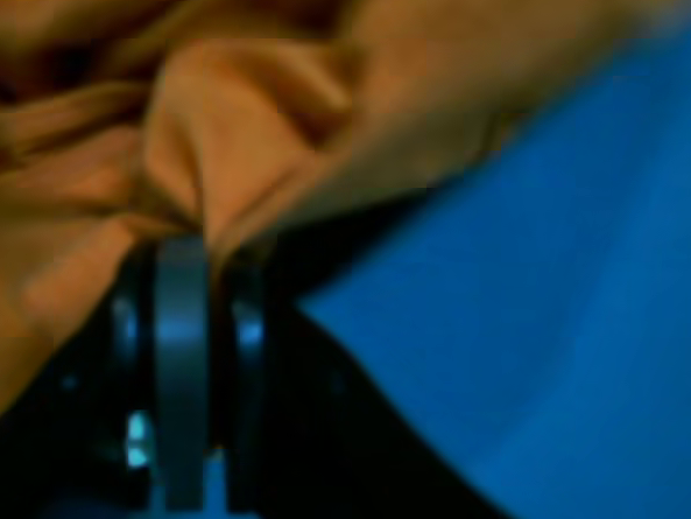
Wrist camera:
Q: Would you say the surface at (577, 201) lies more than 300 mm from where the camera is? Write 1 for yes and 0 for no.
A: 0
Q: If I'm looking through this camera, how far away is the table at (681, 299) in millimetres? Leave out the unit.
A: 163
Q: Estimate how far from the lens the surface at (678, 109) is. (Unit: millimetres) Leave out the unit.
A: 176
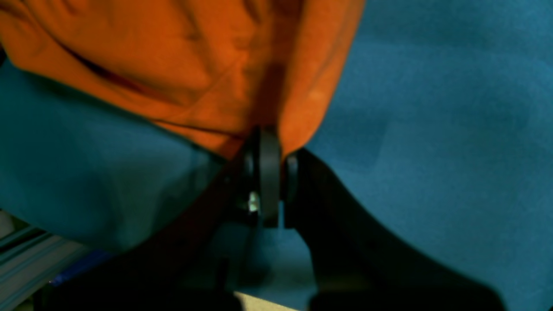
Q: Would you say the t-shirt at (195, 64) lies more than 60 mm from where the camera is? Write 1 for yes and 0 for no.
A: 1
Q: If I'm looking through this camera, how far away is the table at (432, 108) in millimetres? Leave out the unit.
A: 108
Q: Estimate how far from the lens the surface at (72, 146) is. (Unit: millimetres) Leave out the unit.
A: 160
